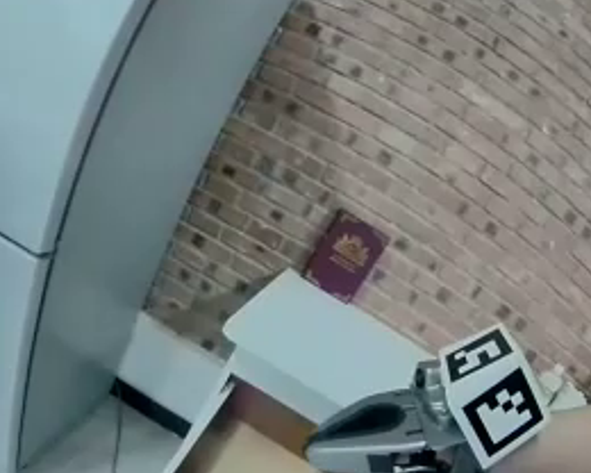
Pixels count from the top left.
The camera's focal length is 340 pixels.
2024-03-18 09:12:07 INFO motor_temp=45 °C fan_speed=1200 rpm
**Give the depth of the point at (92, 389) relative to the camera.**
86.8 cm.

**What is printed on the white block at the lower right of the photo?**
black-and-white square markers

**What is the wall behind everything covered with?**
a brick pattern

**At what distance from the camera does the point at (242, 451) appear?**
52.0 cm.

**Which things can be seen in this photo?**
A dark red booklet with gold markings, a brick-patterned wall, a large grey panelled unit, a white piece of furniture, and a gripper with a marker block.

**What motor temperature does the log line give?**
The log line gives a motor temperature of 45 °C.

